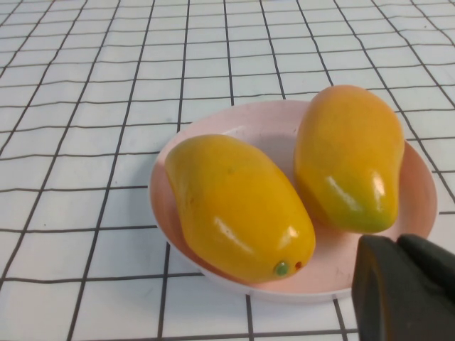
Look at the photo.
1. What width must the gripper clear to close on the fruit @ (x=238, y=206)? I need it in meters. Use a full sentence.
The true width of the fruit @ (x=238, y=206) is 0.064 meters.
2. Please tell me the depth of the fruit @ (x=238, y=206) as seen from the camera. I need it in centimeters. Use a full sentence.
The distance between the lens and the fruit @ (x=238, y=206) is 21.5 centimeters.
